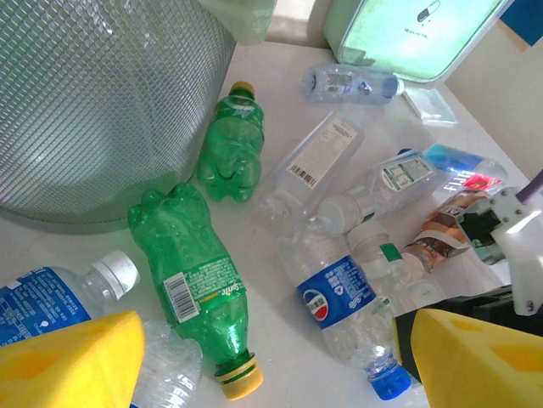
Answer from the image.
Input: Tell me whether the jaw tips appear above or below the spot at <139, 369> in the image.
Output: In the image, the jaw tips are above the spot at <139, 369>.
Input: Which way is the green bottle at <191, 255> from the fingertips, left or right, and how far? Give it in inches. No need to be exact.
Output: It comes to 2 inches left.
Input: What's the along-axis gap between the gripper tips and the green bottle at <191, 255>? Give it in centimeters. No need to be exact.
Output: Around 13 centimeters forward.
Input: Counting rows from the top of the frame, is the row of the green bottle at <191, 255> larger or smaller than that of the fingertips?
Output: The row number is smaller for the green bottle at <191, 255>.
